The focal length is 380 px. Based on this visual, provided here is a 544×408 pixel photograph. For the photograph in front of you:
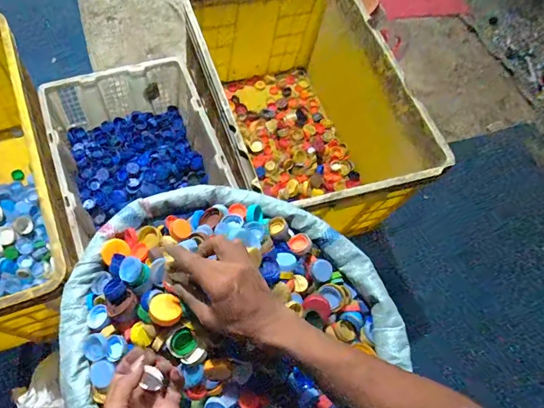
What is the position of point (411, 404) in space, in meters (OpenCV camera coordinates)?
(0.134, 0.197, 0.377)

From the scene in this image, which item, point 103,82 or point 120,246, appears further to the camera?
point 103,82

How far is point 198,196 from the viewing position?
1.849ft

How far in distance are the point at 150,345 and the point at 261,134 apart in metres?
0.766

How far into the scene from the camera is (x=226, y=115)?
0.796 m

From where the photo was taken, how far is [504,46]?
2406mm

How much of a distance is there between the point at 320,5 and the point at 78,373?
3.523ft

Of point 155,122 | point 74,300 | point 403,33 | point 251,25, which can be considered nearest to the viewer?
point 74,300

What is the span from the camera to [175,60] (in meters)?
0.971

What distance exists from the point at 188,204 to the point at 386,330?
1.074 ft

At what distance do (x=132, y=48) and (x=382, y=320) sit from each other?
177.5 cm

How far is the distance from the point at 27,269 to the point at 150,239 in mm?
448

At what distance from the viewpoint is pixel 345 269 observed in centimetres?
55.9

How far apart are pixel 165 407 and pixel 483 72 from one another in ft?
6.702

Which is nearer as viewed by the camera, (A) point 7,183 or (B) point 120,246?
(B) point 120,246

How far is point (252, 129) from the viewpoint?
43.90 inches

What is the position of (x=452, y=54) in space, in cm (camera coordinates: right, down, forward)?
(75.9, -63.0, 187.9)

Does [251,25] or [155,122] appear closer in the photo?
[155,122]

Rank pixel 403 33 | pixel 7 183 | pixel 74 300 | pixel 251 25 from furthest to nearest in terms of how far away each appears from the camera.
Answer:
pixel 403 33 → pixel 251 25 → pixel 7 183 → pixel 74 300

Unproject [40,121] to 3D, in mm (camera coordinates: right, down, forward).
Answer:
(-506, -183, 785)

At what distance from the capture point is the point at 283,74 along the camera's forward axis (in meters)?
1.260

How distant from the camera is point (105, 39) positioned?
6.001ft

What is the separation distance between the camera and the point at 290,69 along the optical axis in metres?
1.261
